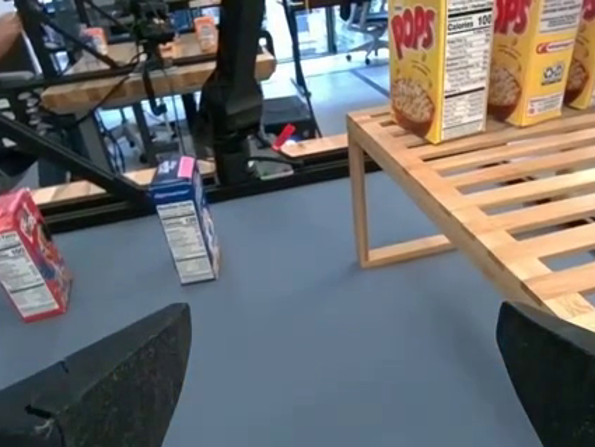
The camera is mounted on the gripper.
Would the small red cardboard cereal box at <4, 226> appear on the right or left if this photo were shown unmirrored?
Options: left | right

left

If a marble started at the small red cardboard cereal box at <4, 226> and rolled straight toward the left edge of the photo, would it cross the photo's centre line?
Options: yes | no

no

